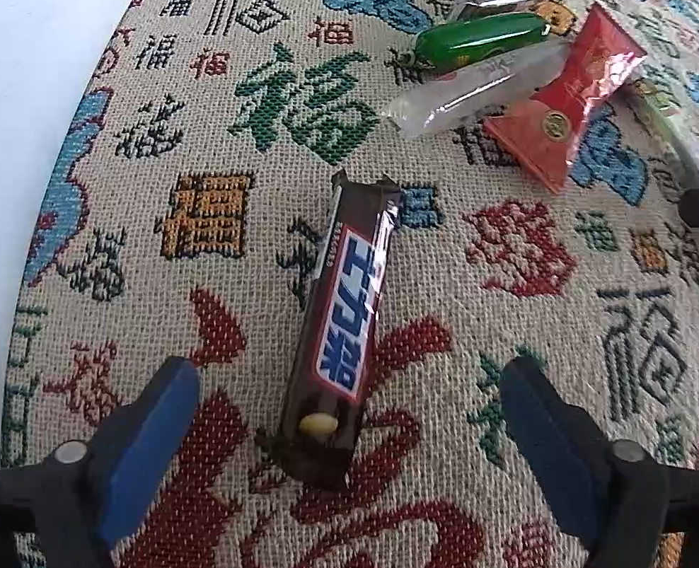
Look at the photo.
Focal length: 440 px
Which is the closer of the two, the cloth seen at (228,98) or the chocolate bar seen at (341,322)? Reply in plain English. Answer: For the cloth seen at (228,98) versus the chocolate bar seen at (341,322), closer to the camera is the chocolate bar.
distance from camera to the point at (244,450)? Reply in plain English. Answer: The scene depth at the point at (244,450) is 12.6 centimetres.
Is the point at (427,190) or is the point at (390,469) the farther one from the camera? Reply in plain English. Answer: Between the point at (427,190) and the point at (390,469), the more distant from the lens is the point at (427,190).
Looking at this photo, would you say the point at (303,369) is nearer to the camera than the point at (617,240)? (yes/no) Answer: yes
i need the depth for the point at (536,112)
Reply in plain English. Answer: Seen from the camera, the point at (536,112) lies at a depth of 16.4 centimetres.
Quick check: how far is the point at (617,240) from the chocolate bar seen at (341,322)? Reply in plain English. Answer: The chocolate bar seen at (341,322) lies at a distance from the point at (617,240) of about 13.4 centimetres.
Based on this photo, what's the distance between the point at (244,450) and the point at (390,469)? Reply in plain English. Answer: The distance separating the point at (244,450) and the point at (390,469) is roughly 4.6 centimetres.
